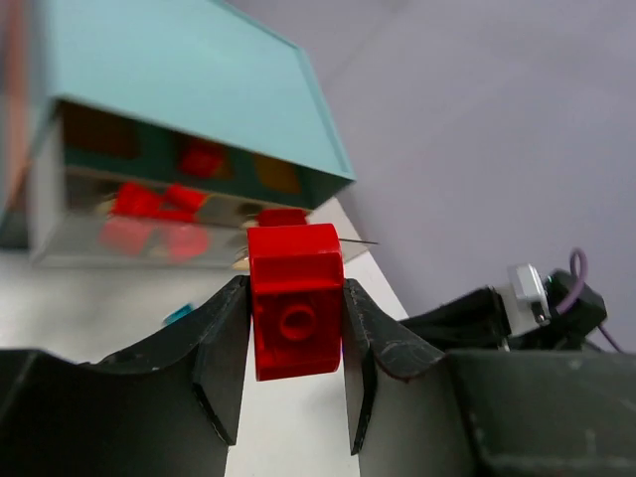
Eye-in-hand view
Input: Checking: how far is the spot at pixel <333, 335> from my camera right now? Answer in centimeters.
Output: 14 centimeters
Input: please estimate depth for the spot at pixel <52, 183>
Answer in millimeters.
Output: 256 millimeters
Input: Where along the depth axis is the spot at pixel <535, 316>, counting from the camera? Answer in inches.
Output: 16 inches
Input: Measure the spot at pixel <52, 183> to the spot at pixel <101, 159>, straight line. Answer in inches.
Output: 4 inches
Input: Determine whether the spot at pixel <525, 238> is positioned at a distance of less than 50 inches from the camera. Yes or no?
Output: Yes
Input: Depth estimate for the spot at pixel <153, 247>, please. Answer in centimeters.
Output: 33 centimeters
